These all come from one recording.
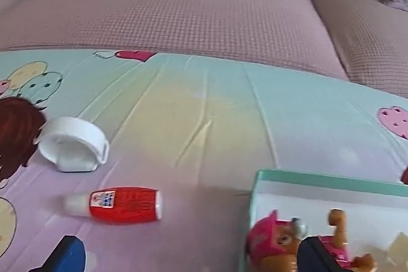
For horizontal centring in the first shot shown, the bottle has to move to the right.
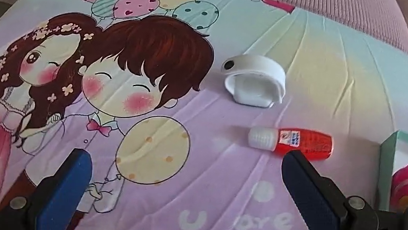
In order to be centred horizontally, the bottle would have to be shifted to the left.
